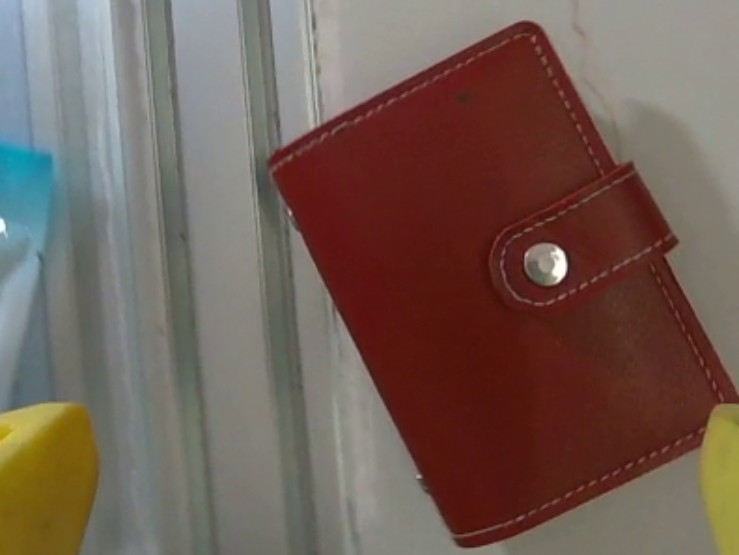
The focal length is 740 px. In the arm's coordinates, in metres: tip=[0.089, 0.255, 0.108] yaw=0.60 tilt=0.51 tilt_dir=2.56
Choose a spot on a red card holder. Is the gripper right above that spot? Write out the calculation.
Red card holder: pixel (489, 253)
Going straight down, the gripper lands at: (464, 327)
Error right in the image ≈ 0.005 m
Error up in the image ≈ 0.017 m
Image right, in the arm's axes = (cos(yaw), sin(yaw)) = (cos(0.60), sin(0.60)) = (0.825, 0.565)
Image up, in the arm's axes = (-sin(yaw), cos(yaw)) = (-0.565, 0.825)
Move = error right * image right + error up * image up = 0.005 * (0.825, 0.565) + 0.017 * (-0.565, 0.825) = (-0.005, 0.017) m
Target = tip + move = (0.089, 0.255) + (-0.005, 0.017) = (0.084, 0.272) m
Length of the move = sqrt((-0.005)^2 + 0.017^2) = 0.018 m
Lined up (within 0.02 m)? 0.018 < 0.02, so yes
